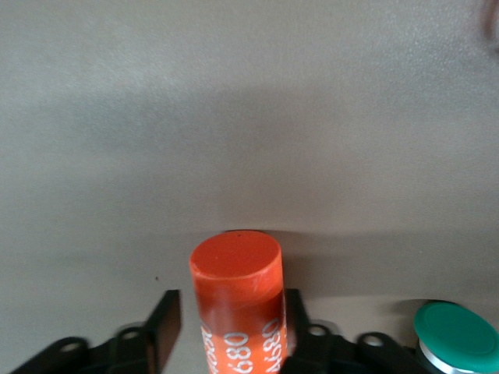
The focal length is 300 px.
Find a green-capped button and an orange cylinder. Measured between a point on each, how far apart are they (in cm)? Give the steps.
Green-capped button: pixel (456, 334), depth ≈ 14.8 cm
Orange cylinder: pixel (236, 265), depth ≈ 14.1 cm
Difference in the image plane ≈ 11.4 cm
Depth difference = 14.8 − 14.1 = 0.7 cm
Total distance = √(difference in the image plane² + depth difference²) = √(11.4² + 0.7²) = 11.4 cm
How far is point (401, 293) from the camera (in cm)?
16.7
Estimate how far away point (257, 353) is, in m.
0.144
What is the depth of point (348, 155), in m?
0.147
